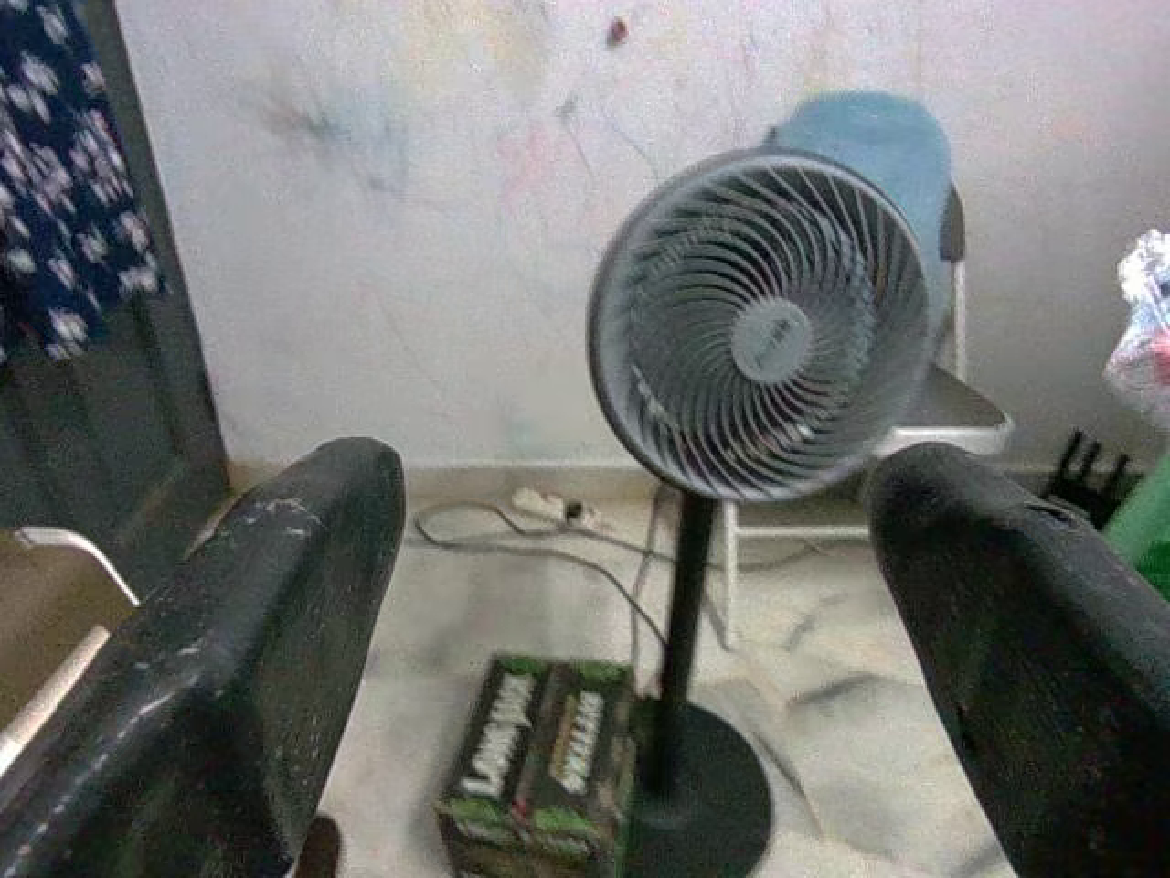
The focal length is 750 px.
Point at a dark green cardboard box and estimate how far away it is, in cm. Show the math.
Pixel: (534, 805)
Endpoints: (456, 766), (633, 766)
Apparent size = 633 - 456 = 177 px
Physical size ≈ 19.9 cm
Distance = focal length × physical size / apparent size = 750 × 19.9 / 177 = 84.3 cm
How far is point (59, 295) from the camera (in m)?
0.753
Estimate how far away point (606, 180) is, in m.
1.194
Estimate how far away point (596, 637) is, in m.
1.136
